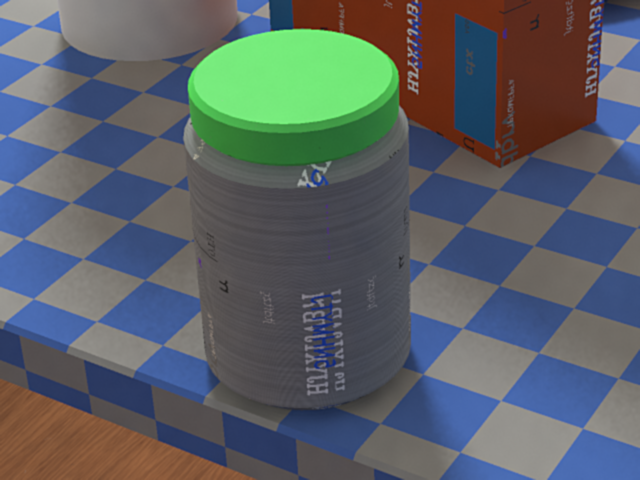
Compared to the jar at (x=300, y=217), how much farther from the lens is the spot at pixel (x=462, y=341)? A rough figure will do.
About 8 centimeters
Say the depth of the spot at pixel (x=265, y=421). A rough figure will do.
About 55 centimeters
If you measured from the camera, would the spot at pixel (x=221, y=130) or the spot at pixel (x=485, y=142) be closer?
The spot at pixel (x=221, y=130)
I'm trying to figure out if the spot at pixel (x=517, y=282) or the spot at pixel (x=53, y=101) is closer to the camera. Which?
The spot at pixel (x=517, y=282)
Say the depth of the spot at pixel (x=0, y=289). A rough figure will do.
About 62 centimeters
